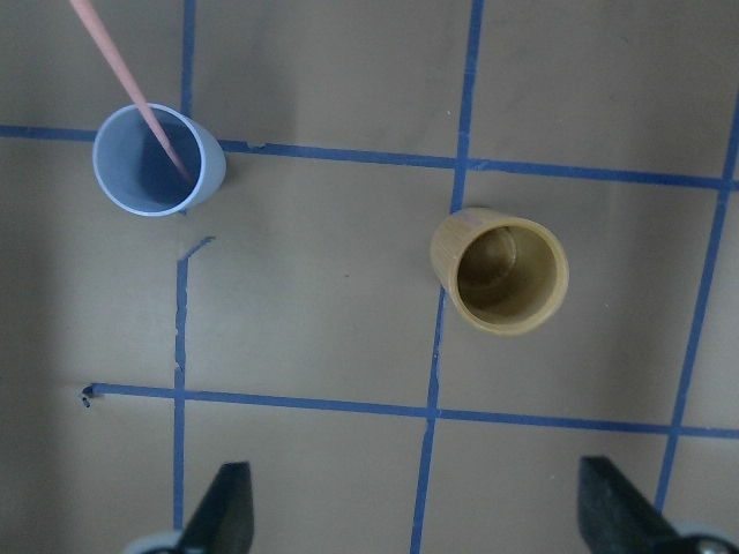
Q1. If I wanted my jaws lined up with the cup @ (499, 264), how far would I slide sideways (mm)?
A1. right 101 mm

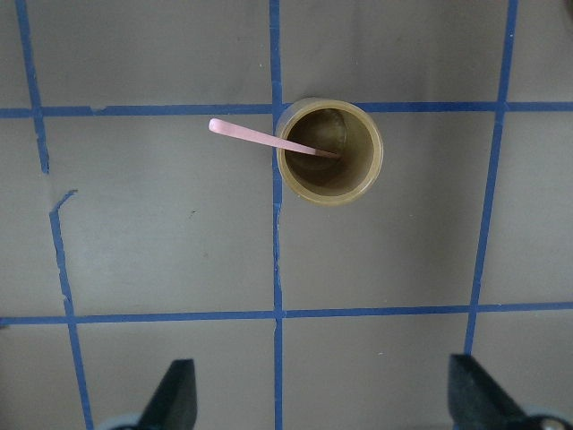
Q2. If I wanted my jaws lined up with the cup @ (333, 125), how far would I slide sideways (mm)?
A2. right 33 mm

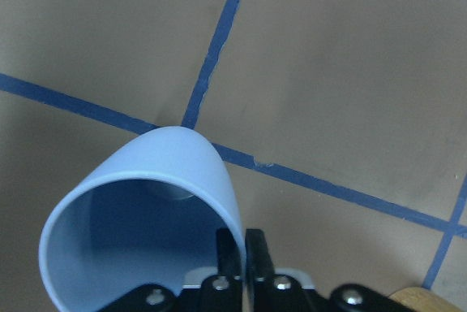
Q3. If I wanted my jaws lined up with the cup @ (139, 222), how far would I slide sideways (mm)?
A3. left 51 mm

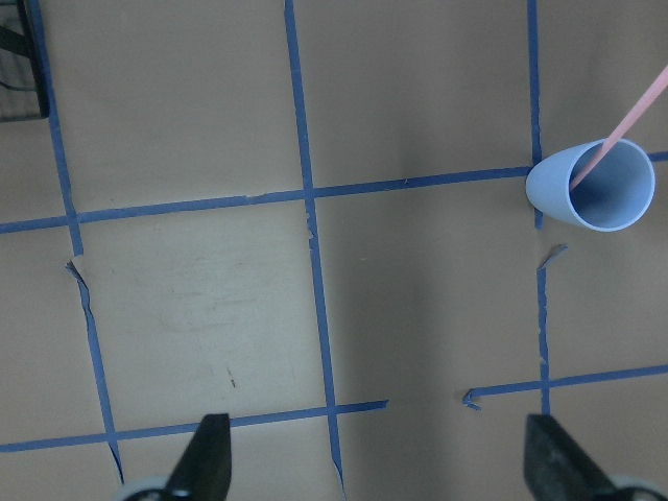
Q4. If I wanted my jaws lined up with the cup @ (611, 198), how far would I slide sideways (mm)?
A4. right 244 mm

